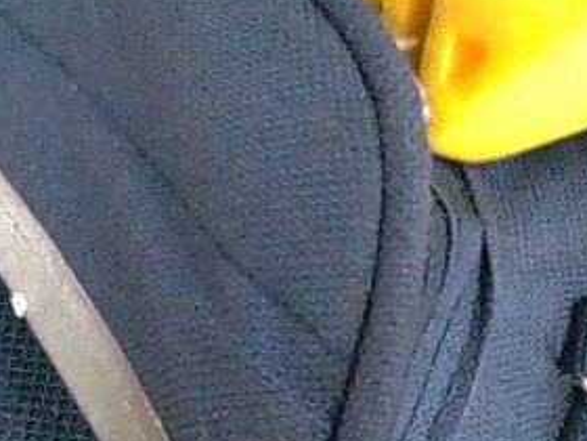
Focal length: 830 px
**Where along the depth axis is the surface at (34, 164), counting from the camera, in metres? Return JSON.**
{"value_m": 0.109}

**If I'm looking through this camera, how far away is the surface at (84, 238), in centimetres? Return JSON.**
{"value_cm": 9.8}

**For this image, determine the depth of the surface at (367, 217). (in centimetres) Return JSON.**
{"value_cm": 8.0}

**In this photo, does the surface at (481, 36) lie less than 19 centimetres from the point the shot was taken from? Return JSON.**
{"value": true}

